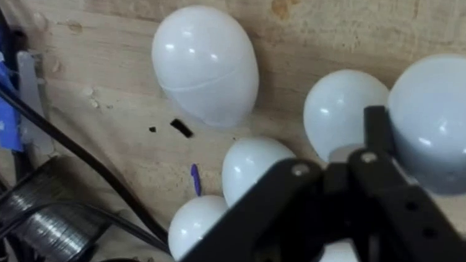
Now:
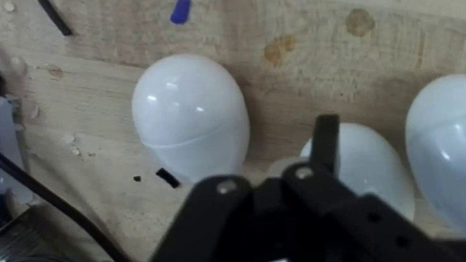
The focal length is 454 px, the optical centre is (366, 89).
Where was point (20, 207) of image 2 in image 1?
[41, 158]
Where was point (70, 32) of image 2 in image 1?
out of view
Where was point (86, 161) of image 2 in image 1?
[104, 113]
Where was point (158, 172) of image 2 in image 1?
[172, 122]
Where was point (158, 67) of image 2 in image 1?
[174, 18]
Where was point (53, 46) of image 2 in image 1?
[73, 1]
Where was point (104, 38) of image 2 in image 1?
out of view
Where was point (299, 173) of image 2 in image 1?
on the gripper
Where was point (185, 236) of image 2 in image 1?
on the gripper
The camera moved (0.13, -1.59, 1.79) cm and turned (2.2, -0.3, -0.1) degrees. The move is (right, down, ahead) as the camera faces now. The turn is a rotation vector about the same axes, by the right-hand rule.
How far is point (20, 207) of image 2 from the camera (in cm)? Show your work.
Same point in image 1: (41, 158)
Lens distortion: small
With the camera's turn undone = (41, 158) rotated by (-2.2, 0.3, 0.1) degrees = (42, 175)
Parallax in y = 175 − 207 = -32 px
Pixels from centre = 175 − 89 = 86 px
Depth = (focal length × move down − pixels from centre × move ahead) / parallax = (454 × (-1.59) − 86 × 1.79) / (-32) = (-721.86 − 153.94) / (-32) = -875.8 / (-32) = 27.4 cm
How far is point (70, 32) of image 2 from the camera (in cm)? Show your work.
Same point in image 1: out of view, so can't triangulate
Depth ≈ 22.3 cm
